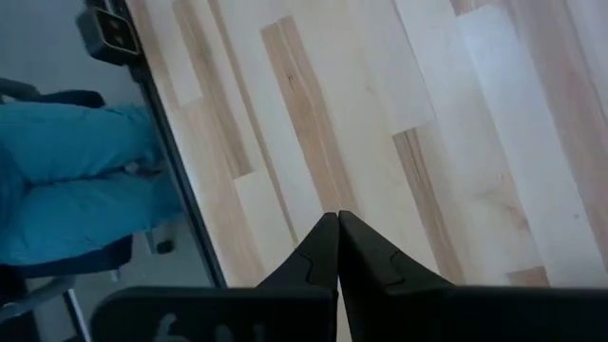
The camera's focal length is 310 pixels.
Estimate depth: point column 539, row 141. 26.8 cm
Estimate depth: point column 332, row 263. 6.8 cm
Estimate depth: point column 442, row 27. 27.9 cm
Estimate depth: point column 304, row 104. 32.0 cm
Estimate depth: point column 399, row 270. 6.5 cm
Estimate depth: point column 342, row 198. 31.9 cm
